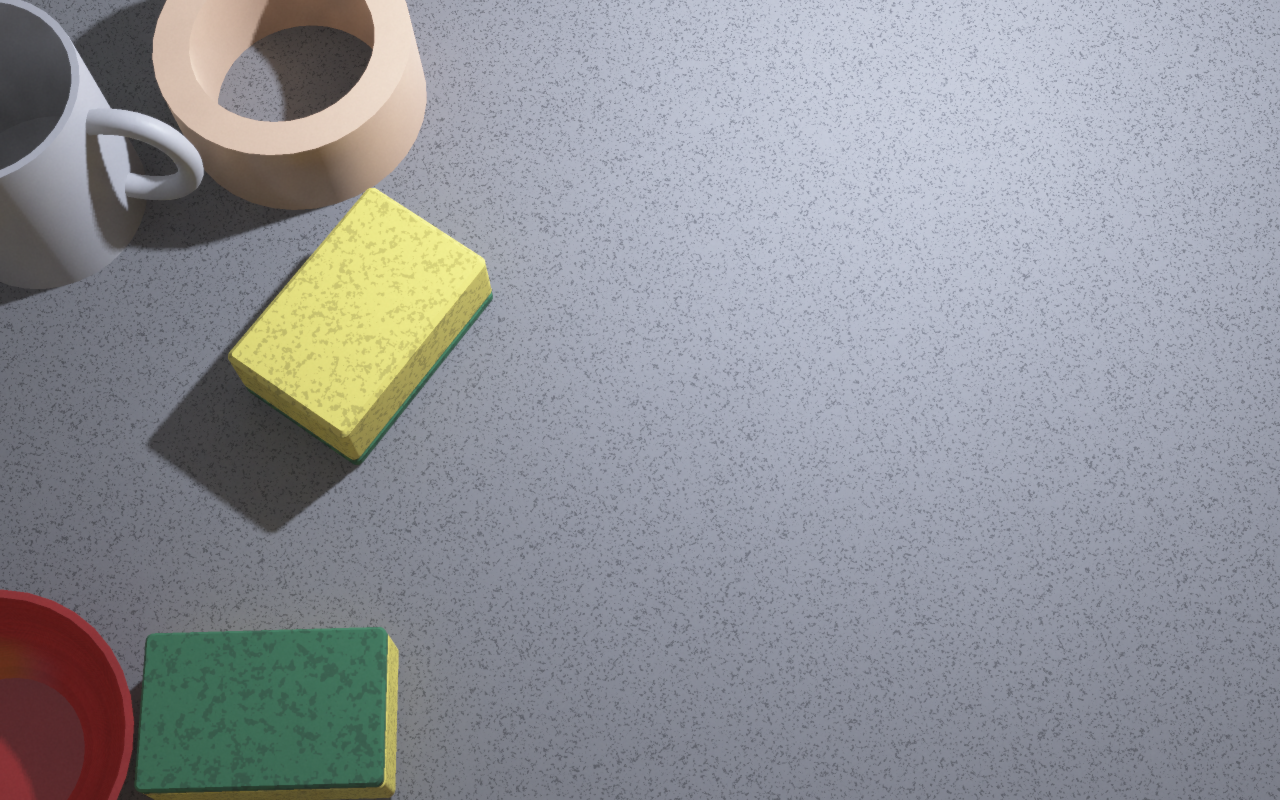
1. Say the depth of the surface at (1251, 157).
~0.745 meters
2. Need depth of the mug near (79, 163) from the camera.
~0.676 meters
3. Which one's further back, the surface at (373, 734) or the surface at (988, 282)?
the surface at (988, 282)
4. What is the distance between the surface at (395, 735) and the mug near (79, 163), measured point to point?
~0.250 meters
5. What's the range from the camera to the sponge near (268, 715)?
~0.634 meters
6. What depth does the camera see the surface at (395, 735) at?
~0.659 meters
